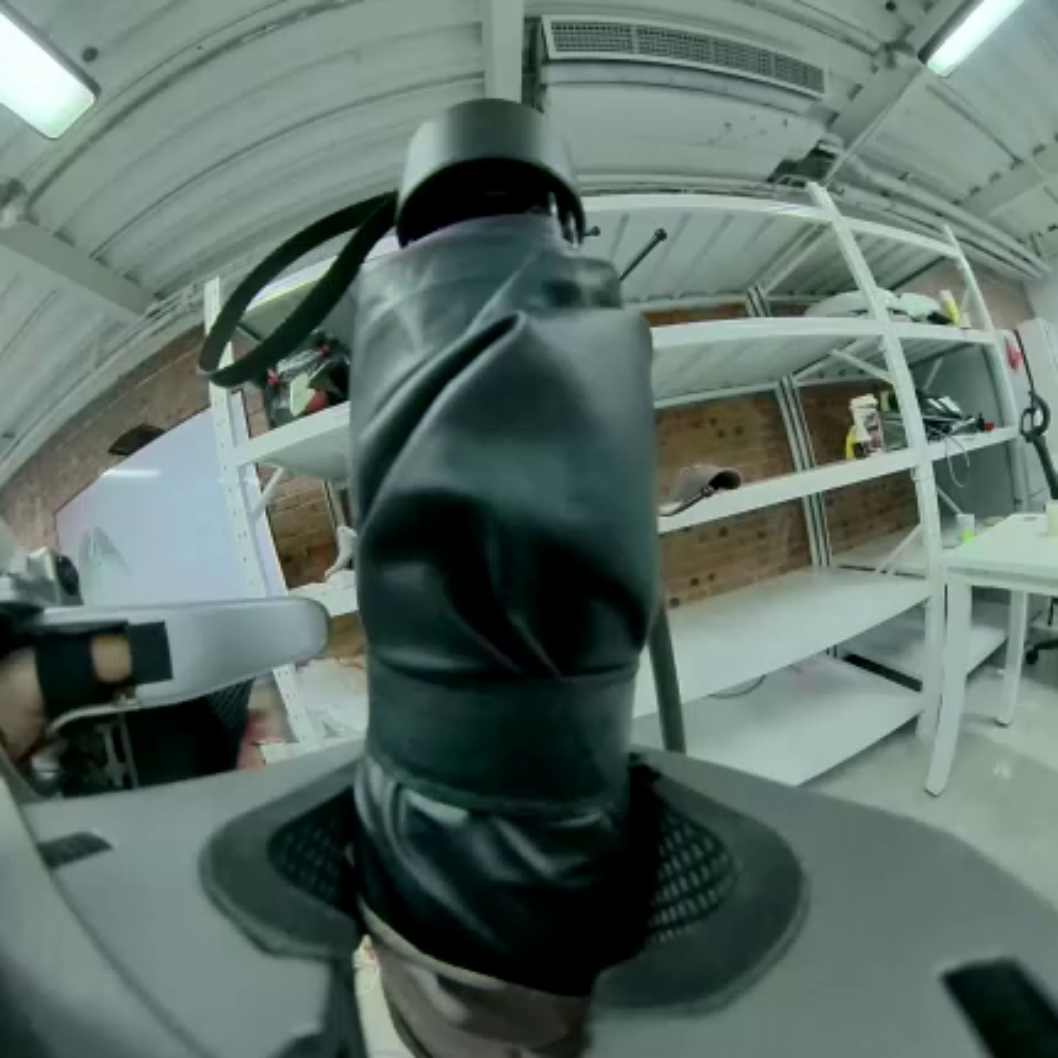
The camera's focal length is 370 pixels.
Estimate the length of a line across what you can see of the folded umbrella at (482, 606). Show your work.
Real span ≈ 6.3 cm
Edges: (361, 607), (658, 605)
Span in pixels = √((658 − 361)² + (607 − 605)²) = 297 px
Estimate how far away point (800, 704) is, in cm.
112.2
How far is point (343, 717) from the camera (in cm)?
88.7
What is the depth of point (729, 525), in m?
1.466
